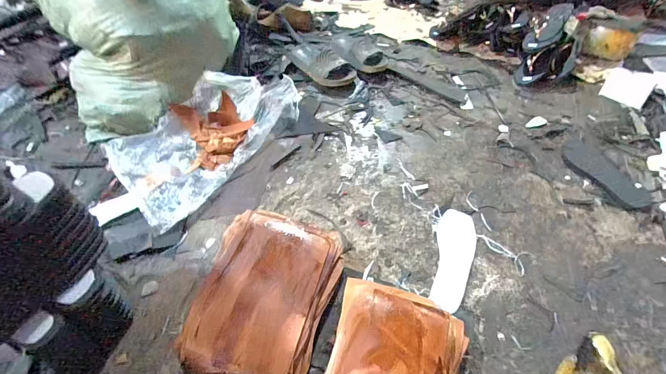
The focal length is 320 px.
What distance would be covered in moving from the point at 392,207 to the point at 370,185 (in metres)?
0.08

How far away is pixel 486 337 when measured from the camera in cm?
57.5

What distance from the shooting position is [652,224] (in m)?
0.73

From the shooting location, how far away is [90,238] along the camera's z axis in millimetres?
541

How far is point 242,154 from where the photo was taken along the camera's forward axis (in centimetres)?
84.5

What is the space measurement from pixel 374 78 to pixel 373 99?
0.10 m

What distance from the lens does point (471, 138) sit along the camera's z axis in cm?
90.0

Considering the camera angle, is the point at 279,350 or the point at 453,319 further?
the point at 453,319

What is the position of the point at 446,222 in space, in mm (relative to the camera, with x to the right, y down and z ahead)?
(260, 82, 723)

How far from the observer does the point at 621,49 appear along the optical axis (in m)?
1.10

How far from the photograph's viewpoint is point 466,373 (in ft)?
1.73

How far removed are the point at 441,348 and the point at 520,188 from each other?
48.6 cm

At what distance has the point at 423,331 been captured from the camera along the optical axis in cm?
52.2

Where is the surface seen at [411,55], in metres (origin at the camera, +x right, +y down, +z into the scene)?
(0.288, -0.483, 1.155)

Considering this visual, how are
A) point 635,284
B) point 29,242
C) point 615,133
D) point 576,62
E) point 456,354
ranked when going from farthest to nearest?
point 576,62
point 615,133
point 635,284
point 456,354
point 29,242

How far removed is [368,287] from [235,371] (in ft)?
0.83

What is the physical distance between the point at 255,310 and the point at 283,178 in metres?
0.35

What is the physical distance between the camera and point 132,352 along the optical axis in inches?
22.78

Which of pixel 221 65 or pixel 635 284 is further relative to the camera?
pixel 221 65

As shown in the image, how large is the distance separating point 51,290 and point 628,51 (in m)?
1.71

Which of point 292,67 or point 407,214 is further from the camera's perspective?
point 292,67

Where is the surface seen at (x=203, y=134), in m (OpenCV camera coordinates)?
(-0.378, -0.152, 0.920)

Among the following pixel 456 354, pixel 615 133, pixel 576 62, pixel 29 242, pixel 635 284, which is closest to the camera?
pixel 29 242
